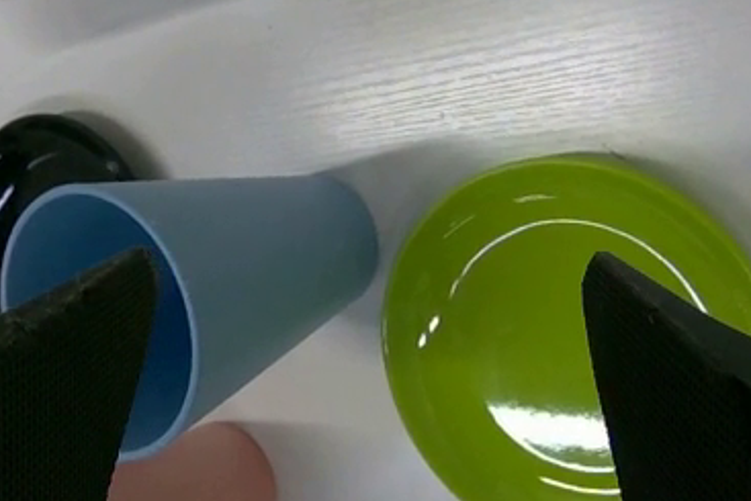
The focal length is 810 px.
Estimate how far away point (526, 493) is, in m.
0.312
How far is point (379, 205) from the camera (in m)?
0.341
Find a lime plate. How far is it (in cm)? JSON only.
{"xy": [488, 354], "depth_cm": 31.7}
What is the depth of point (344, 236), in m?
0.320
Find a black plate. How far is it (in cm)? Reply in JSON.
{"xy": [37, 154], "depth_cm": 41.7}
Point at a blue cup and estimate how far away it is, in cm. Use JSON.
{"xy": [260, 260], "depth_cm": 26.3}
